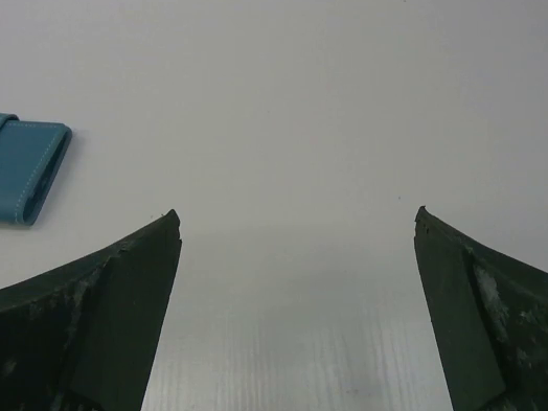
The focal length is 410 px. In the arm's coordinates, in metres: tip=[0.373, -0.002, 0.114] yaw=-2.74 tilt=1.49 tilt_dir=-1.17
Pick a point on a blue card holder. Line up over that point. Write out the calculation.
Blue card holder: at (20, 154)
Where the gripper would land: (299, 309)
Offset right in the image ≈ -0.182 m
Offset up in the image ≈ 0.093 m
Image right, in the arm's axes = (cos(yaw), sin(yaw)) = (cos(-2.74), sin(-2.74)) = (-0.920, -0.391)
Image up, in the arm's axes = (-sin(yaw), cos(yaw)) = (0.391, -0.920)
Move = offset right × image right + offset up × image up = -0.182 × (-0.920, -0.391) + 0.093 × (0.391, -0.920) = (0.204, -0.014) m
Target = tip + move = (0.373, -0.002) + (0.204, -0.014) = (0.577, -0.016) m
Length of the move = √(0.204² + (-0.014)²) = 0.204 m
Lined up before the move (within 0.02 m)? 0.204 ≥ 0.02, so no
